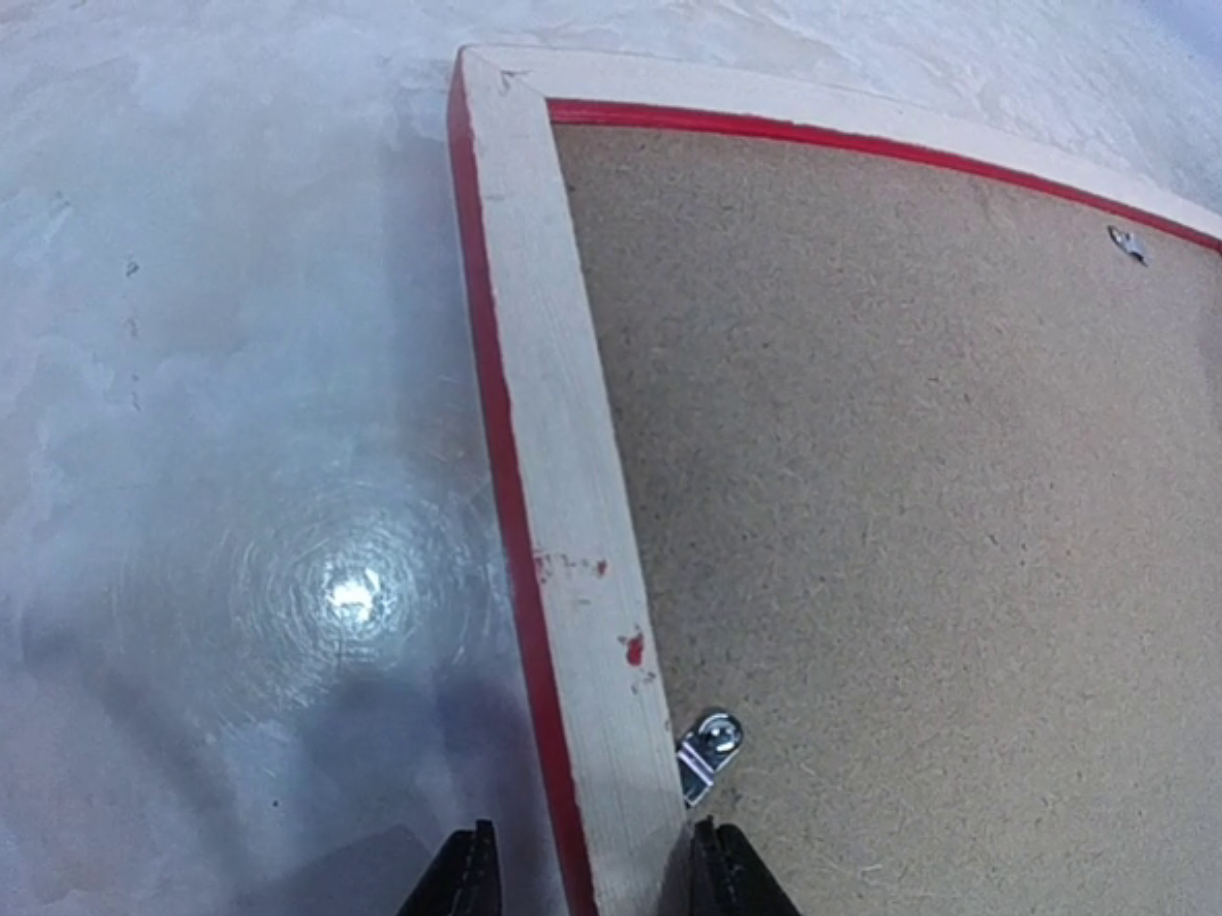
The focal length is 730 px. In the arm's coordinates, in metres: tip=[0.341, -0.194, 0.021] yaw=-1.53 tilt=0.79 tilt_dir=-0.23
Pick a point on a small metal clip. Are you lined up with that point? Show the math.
Small metal clip: pixel (712, 743)
Where the gripper would land if lowered vertically: (591, 859)
Gap right in the picture: about 0.022 m
Gap up in the picture: about 0.016 m
Picture right, in the arm's axes = (cos(yaw), sin(yaw)) = (cos(-1.53), sin(-1.53)) = (0.041, -0.999)
Picture up, in the arm's axes = (-sin(yaw), cos(yaw)) = (0.999, 0.041)
Move = gap right * picture right + gap up * picture up = 0.022 * (0.041, -0.999) + 0.016 * (0.999, 0.041) = (0.017, -0.021) m
Goal = tip + move = (0.341, -0.194) + (0.017, -0.021) = (0.358, -0.215) m
Length of the move = sqrt(0.017^2 + (-0.021)^2) = 0.027 m
Lined up (within 0.02 m)? 0.027 >= 0.02, so no
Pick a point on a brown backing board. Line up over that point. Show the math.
Brown backing board: pixel (933, 445)
Where the gripper would land if lowered vertically: (591, 859)
Gap right in the picture: about 0.075 m
Gap up in the picture: about 0.070 m
Picture right, in the arm's axes = (cos(yaw), sin(yaw)) = (cos(-1.53), sin(-1.53)) = (0.041, -0.999)
Picture up, in the arm's axes = (-sin(yaw), cos(yaw)) = (0.999, 0.041)
Move = gap right * picture right + gap up * picture up = 0.075 * (0.041, -0.999) + 0.070 * (0.999, 0.041) = (0.073, -0.072) m
Goal = tip + move = (0.341, -0.194) + (0.073, -0.072) = (0.414, -0.266) m
Length of the move = sqrt(0.073^2 + (-0.072)^2) = 0.103 m
Lined up before the move (within 0.02 m)? 0.103 >= 0.02, so no
